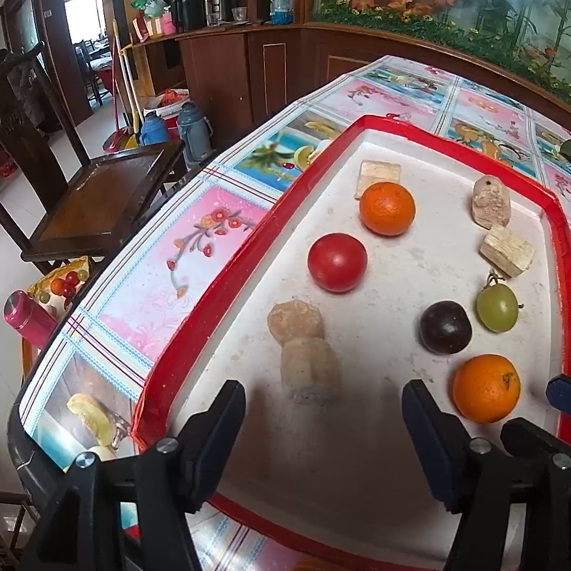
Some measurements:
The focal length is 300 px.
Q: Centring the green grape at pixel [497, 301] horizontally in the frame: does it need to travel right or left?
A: left
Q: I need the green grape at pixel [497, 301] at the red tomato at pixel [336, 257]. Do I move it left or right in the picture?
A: left
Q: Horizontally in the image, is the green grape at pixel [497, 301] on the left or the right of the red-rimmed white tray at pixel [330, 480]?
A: right
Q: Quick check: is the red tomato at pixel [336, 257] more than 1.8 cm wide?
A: yes
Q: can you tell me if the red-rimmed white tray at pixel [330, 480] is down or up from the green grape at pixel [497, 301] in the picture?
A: down
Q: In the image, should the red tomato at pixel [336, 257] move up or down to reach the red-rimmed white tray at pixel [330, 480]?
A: down
